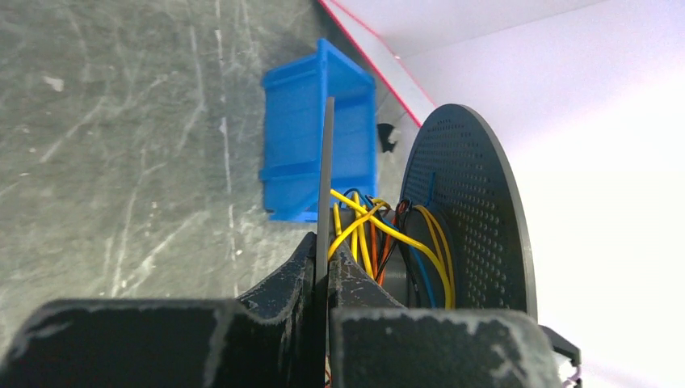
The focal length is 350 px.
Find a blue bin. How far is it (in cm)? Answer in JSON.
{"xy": [321, 76], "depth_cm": 44.9}
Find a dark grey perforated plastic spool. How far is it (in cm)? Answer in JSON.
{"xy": [457, 151], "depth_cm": 16.0}
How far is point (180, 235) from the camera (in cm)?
39.0
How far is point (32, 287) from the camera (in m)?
0.278
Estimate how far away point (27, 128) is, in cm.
28.0
